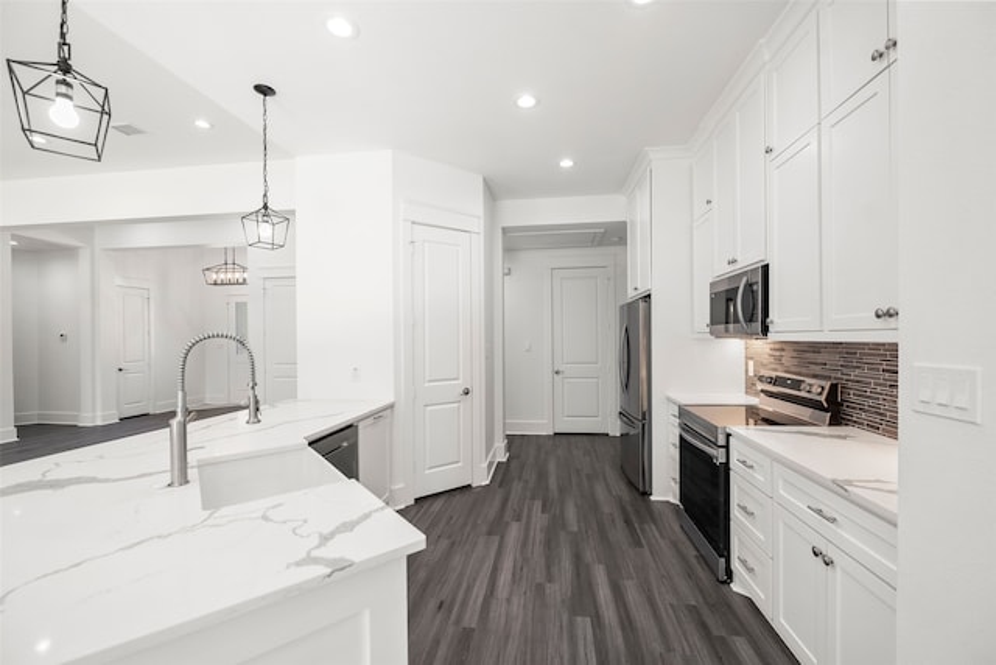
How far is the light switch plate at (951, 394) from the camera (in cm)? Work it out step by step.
Edges: (913, 394), (981, 394)
Real span ≈ 14.7 cm
Span in pixels = 981 - 913 = 68 px
Focal length ≈ 410 px
Distance from the camera = focal length * real span / span in pixels = 410 * 14.7 / 68 = 88.6 cm
